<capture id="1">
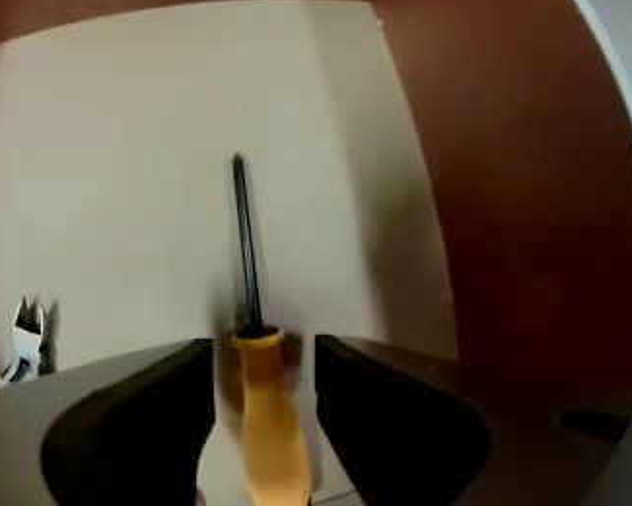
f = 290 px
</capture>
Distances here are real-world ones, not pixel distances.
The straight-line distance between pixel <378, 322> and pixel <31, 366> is 160 millimeters.
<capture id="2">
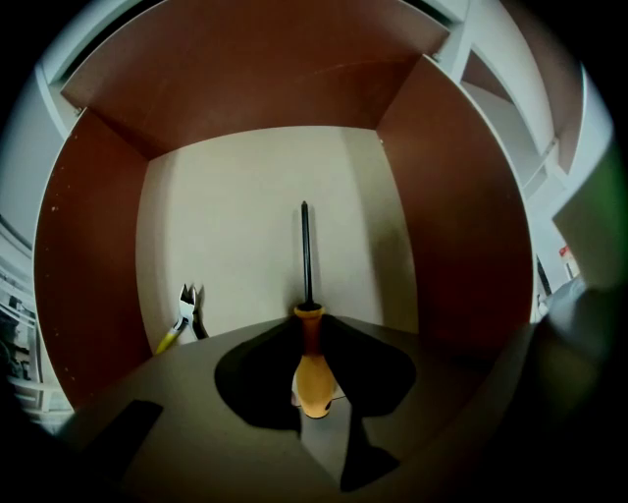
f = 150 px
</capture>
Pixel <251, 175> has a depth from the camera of 119 millimeters.
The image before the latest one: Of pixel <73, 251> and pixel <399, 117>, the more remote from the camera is pixel <399, 117>.
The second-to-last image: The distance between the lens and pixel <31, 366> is 93 millimeters.
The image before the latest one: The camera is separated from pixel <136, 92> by 110 millimeters.
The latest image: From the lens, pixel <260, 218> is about 115 millimeters away.
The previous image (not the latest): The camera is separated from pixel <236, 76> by 122 millimeters.
